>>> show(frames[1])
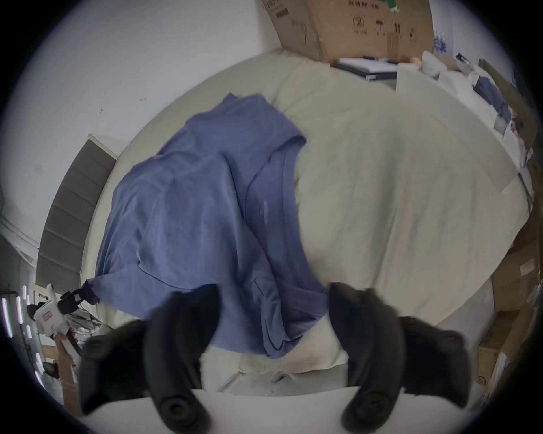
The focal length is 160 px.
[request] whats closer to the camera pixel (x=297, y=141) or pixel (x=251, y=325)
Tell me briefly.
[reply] Closer: pixel (x=251, y=325)
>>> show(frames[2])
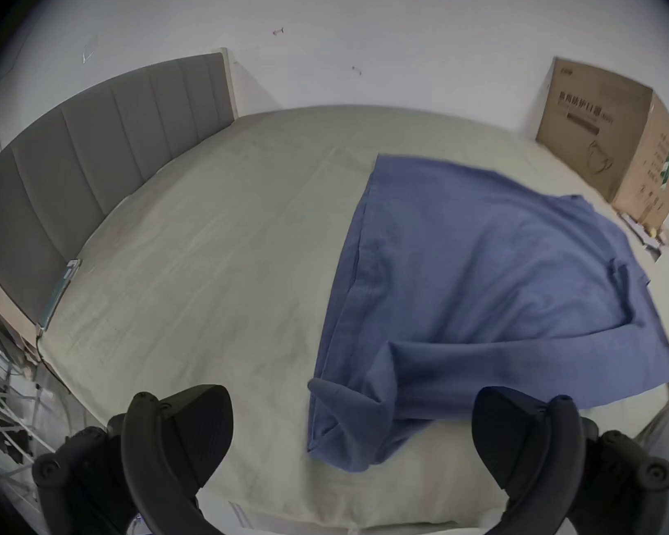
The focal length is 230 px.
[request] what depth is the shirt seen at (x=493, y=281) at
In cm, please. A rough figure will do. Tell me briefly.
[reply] Somewhere near 19 cm.
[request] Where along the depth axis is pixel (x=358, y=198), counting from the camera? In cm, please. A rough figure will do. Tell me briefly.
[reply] Around 31 cm.
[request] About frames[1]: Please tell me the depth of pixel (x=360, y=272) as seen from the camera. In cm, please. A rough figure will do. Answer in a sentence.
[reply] I'd estimate 13 cm.
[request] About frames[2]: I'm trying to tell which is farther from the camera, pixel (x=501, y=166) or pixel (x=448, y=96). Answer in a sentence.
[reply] Pixel (x=448, y=96) is more distant.
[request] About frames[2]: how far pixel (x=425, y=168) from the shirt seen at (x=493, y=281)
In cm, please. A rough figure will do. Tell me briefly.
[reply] 25 cm
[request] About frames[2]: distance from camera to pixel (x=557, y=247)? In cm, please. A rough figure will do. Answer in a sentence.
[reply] Pixel (x=557, y=247) sits about 22 cm away.
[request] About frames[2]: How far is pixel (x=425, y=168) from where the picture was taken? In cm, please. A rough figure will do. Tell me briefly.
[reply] 36 cm or so.
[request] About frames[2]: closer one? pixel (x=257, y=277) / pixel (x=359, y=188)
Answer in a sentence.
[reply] The nearer one is pixel (x=257, y=277).
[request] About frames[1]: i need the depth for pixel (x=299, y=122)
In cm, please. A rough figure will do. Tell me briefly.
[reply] 22 cm.
